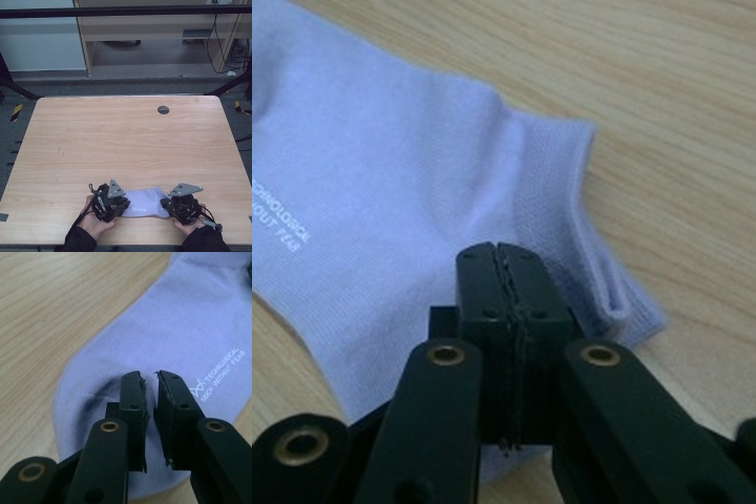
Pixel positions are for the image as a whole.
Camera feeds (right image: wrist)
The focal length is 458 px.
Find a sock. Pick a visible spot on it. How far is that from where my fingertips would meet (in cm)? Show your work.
Where the fingertips would meet: pixel (491, 278), depth: about 11.2 cm
Sock: pixel (370, 171), depth: about 11.8 cm
Ahead = object depth - fingertip depth = 11.8 - 11.2 = 0.6 cm
Right of the fingertips: about -3.0 cm
Down from the fingertips: about -2.7 cm
Straight-line distance = sqrt(ahead^2 + right^2 + down^2) = sqrt(0.6^2 + (-3.0)^2 + (-2.7)^2) = 4.1 cm
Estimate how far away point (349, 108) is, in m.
0.130
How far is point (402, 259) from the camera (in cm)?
9.9
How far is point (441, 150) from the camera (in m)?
0.109
